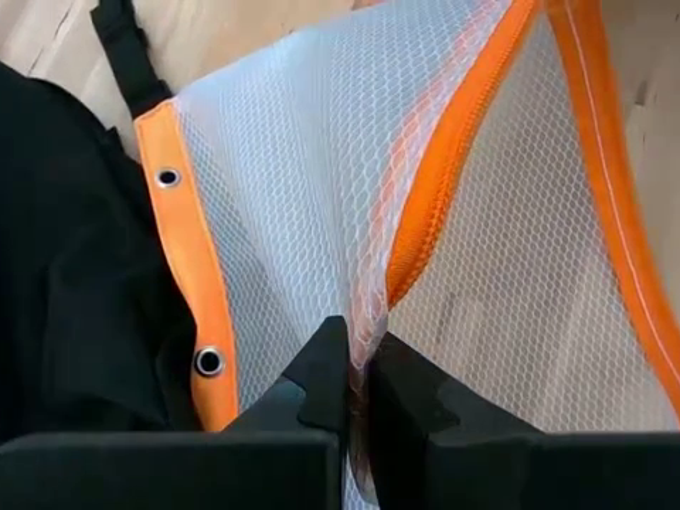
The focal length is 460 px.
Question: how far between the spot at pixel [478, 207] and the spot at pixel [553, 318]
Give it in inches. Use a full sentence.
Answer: The estimated distance from the spot at pixel [553, 318] to the spot at pixel [478, 207] is 2.6in.

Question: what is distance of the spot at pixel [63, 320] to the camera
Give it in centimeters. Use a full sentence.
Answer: Measured from the camera, the spot at pixel [63, 320] is 20.4cm away.

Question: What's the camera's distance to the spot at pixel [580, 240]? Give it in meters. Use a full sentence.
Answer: The spot at pixel [580, 240] appears at a camera distance of 0.237m.

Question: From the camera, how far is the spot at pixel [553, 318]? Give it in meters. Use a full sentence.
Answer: From the viewpoint of this photo, the spot at pixel [553, 318] is 0.230m away.

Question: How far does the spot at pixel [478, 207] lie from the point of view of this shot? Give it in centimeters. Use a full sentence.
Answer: The estimated depth of the spot at pixel [478, 207] from the camera is 25.1cm.

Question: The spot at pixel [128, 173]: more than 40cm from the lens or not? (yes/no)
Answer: No

